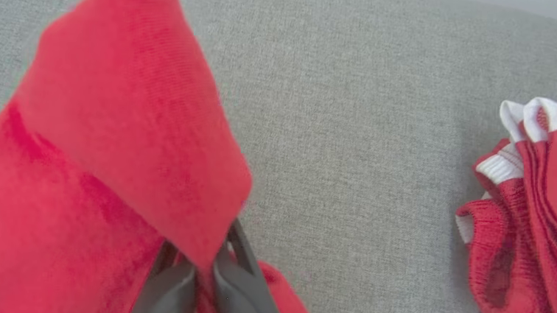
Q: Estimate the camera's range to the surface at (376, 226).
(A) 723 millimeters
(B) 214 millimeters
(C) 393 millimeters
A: B
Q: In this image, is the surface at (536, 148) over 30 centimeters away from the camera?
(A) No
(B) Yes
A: A
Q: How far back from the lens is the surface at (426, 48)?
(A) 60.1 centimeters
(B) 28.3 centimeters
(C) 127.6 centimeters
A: B
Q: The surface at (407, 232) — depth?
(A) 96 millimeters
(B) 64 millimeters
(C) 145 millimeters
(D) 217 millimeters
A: D
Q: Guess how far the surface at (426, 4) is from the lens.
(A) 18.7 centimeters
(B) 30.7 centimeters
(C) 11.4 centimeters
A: B
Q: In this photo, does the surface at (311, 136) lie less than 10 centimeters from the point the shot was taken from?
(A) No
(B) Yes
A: A
